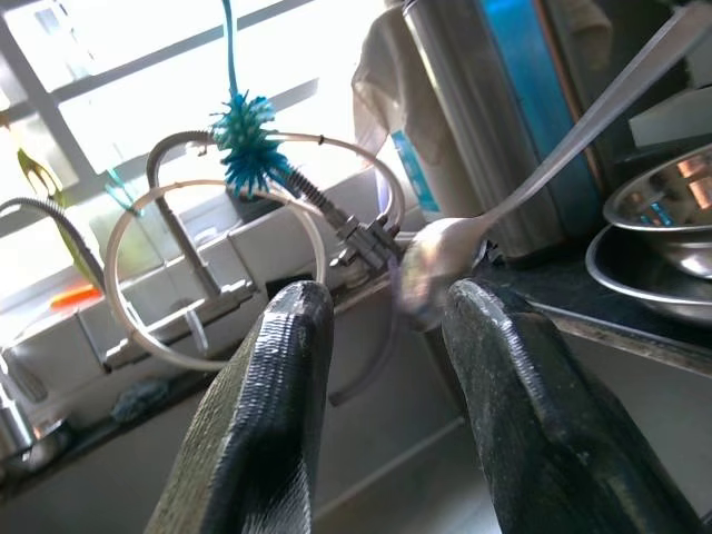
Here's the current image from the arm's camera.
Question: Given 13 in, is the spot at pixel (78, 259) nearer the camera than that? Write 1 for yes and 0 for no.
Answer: 0

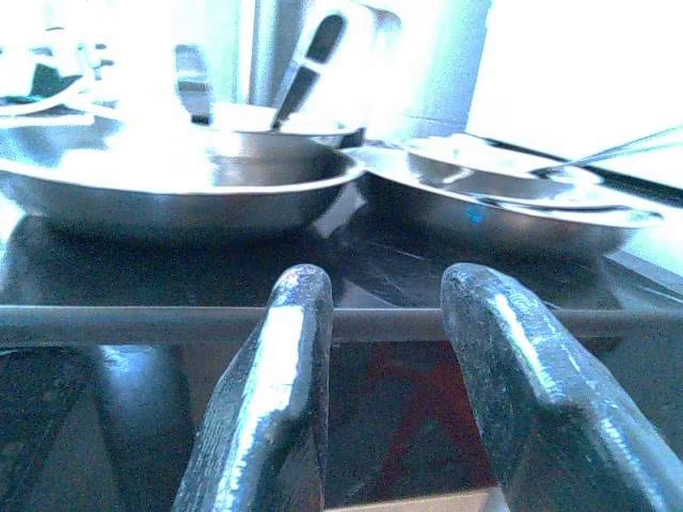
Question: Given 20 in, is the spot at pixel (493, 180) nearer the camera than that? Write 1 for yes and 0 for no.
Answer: 1

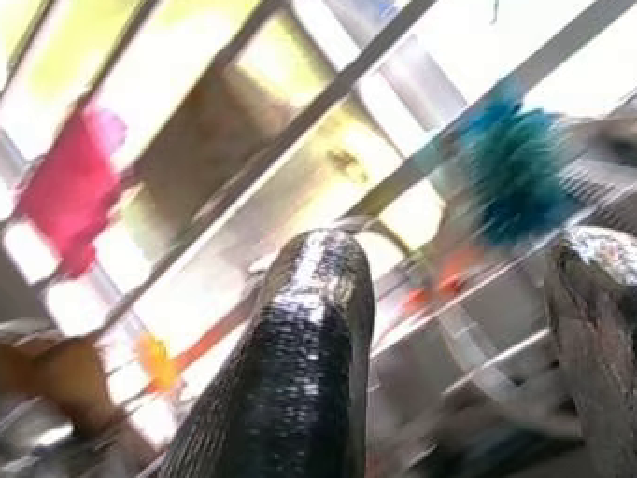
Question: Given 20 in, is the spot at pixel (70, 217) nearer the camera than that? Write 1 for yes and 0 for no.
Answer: 0

